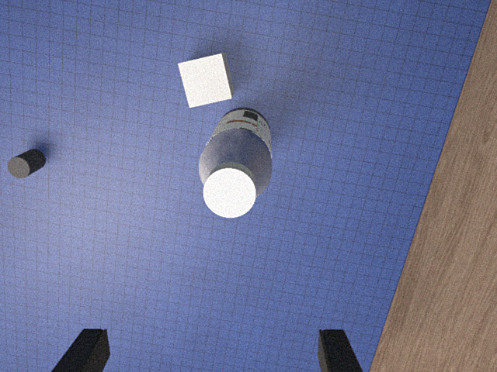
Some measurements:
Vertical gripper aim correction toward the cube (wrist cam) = up
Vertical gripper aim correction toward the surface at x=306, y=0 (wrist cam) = up
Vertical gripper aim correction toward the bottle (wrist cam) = up
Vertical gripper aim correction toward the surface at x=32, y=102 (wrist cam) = up
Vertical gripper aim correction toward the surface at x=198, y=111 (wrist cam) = up
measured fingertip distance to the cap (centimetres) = 31.6
